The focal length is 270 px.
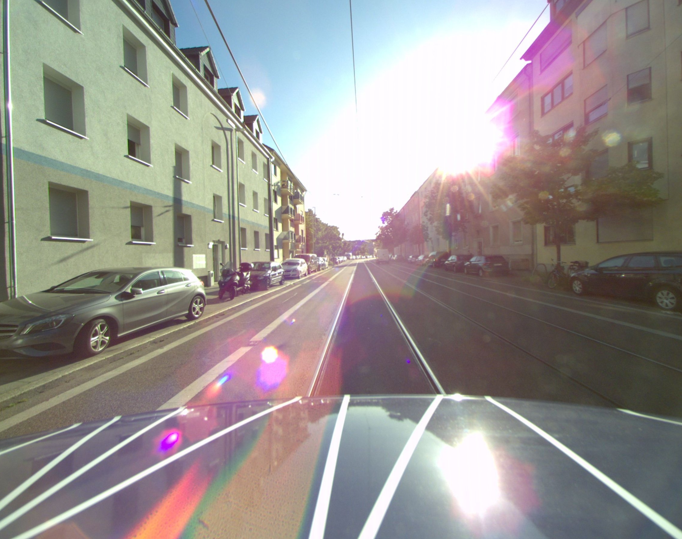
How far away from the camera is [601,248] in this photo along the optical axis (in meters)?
12.9

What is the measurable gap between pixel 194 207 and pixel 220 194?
292 centimetres

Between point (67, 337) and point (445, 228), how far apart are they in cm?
2661

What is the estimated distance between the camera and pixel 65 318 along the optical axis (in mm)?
4500

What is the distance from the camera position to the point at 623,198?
9646mm

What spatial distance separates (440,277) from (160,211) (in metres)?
16.2

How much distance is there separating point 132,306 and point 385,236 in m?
69.3

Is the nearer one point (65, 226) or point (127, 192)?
point (65, 226)

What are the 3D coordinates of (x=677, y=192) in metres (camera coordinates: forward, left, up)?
(9.59, -12.29, 2.80)

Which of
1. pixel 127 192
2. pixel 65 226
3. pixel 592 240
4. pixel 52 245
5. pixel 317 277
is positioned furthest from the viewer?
pixel 317 277

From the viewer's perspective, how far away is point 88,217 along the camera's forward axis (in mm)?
8401

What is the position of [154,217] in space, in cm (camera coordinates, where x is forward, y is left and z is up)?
(1103, 738, 209)

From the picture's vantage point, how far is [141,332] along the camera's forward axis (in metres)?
5.78

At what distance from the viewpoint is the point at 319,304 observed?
985cm

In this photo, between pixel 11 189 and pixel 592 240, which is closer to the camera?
pixel 11 189

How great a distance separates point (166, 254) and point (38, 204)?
4743mm

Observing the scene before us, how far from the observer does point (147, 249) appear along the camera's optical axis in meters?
10.7

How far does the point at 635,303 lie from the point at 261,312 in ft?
36.3

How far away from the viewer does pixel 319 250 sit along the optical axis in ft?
188

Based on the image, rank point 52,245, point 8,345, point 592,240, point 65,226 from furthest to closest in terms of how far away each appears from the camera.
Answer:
1. point 592,240
2. point 65,226
3. point 52,245
4. point 8,345

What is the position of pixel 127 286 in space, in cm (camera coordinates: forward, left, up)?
(565, 428, -33)

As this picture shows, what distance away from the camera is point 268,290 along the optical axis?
1383 cm

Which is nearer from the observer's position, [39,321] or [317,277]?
[39,321]
